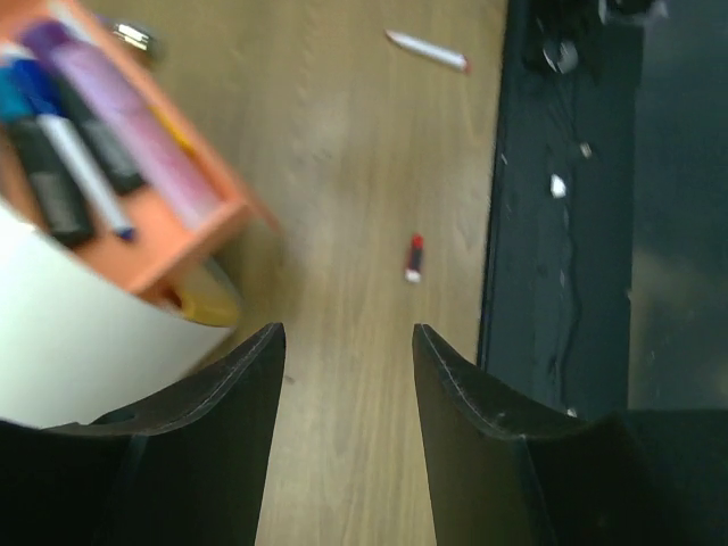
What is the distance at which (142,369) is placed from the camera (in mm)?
232

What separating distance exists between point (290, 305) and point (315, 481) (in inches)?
6.12

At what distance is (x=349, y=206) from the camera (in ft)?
1.368

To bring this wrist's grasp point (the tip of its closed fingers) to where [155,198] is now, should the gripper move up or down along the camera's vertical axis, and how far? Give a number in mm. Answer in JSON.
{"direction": "up", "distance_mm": 61}

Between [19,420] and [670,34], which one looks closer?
[19,420]

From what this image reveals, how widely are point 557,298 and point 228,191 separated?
1.015 ft

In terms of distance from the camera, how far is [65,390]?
205 mm

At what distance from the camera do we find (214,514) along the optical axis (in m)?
0.081

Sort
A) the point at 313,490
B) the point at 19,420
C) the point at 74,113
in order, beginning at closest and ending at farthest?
the point at 19,420 → the point at 74,113 → the point at 313,490

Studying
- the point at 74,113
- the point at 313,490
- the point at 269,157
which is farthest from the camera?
the point at 269,157

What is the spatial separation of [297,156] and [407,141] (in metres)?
0.106

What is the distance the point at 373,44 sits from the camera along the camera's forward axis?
0.438 metres

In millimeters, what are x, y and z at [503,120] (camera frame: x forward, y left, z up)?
(425, -131, 152)

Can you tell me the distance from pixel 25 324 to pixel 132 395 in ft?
0.256

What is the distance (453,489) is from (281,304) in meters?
0.339

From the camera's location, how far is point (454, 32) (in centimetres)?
43.8

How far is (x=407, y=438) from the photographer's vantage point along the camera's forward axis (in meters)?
0.388

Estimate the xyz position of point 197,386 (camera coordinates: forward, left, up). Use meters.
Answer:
(0.093, 0.035, -0.022)

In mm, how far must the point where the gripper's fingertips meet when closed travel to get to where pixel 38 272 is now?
129

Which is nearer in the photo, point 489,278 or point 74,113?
point 74,113

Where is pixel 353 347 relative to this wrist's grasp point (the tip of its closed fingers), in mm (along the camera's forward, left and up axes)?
(250, 6, -43)

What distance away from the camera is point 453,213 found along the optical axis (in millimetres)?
414

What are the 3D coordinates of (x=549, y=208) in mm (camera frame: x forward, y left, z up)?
(412, -170, 65)

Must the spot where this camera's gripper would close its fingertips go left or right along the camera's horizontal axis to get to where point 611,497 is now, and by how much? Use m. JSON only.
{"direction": "right", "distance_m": 0.026}

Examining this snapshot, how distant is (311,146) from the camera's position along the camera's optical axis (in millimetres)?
426

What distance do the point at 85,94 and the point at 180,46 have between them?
0.879ft

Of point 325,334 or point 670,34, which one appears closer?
point 325,334
